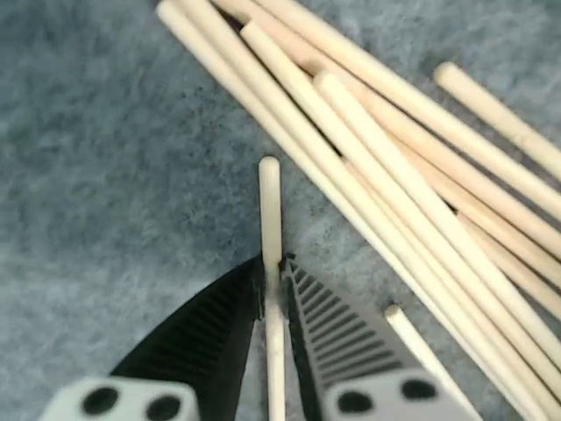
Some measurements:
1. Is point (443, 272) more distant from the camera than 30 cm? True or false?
False
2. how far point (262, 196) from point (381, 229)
3.3 cm
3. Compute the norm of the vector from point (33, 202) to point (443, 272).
11.7 cm
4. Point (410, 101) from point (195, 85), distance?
5.2 cm
